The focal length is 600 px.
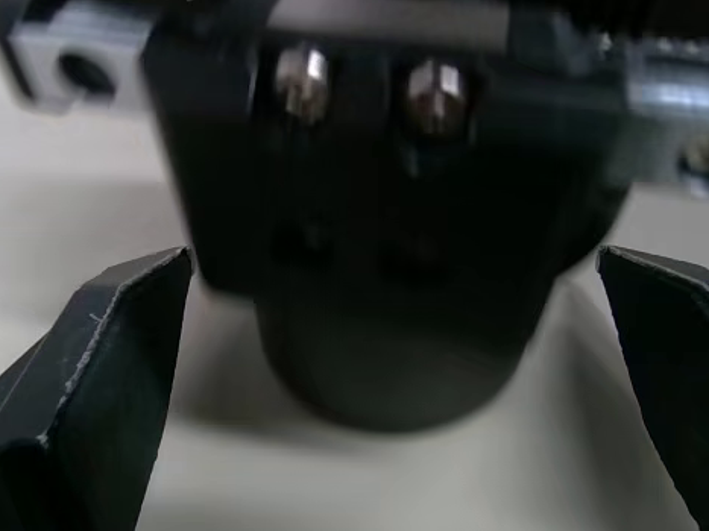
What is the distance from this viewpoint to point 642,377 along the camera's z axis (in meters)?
0.09

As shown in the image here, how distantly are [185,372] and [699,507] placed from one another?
74mm

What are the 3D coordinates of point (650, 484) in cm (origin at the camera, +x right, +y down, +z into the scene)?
(4.2, 3.1, 8.7)

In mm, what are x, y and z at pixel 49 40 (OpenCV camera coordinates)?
(-31, -23, 60)

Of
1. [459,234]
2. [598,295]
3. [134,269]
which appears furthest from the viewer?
[598,295]

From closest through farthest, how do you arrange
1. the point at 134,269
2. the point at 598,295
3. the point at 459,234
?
the point at 459,234, the point at 134,269, the point at 598,295

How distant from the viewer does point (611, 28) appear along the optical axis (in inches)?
2.70

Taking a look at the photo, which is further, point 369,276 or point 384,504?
point 384,504

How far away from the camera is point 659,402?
0.08 metres

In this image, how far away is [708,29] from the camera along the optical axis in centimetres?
6.7

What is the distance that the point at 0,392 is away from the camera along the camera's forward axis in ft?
0.20

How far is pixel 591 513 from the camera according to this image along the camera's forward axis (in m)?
0.09

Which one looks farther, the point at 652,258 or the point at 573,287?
the point at 573,287

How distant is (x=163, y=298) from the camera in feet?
0.27

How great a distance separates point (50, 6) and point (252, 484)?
0.07 metres

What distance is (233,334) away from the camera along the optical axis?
10.3 cm

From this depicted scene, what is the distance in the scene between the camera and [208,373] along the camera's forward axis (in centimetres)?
9.8

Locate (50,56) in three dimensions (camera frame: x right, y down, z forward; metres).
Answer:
(-0.032, -0.022, 0.061)

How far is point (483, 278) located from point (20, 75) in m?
0.05

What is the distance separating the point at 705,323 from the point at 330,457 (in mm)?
53

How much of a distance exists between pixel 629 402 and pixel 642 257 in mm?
24

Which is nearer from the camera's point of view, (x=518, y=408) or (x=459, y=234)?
(x=459, y=234)

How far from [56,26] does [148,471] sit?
54mm
